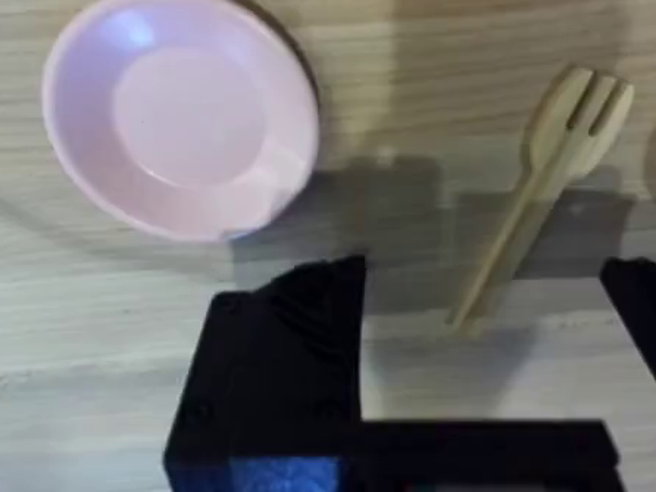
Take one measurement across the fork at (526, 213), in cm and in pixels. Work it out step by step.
Physical span ≈ 11.3 cm
Edges: (464, 329), (604, 72)
Span in pixels = √((604 - 464)² + (329 - 72)²) = 293 px
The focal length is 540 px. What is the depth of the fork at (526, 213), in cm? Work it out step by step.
Depth = focal length · physical span / span in pixels = 540 · 11.3 / 293 = 20.8 cm
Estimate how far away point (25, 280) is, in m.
0.198
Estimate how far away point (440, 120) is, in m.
0.176
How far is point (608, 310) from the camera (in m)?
0.228
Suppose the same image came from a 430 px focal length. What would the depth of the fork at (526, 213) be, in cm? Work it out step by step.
Depth = focal length · physical span / span in pixels = 430 · 11.3 / 293 = 16.6 cm
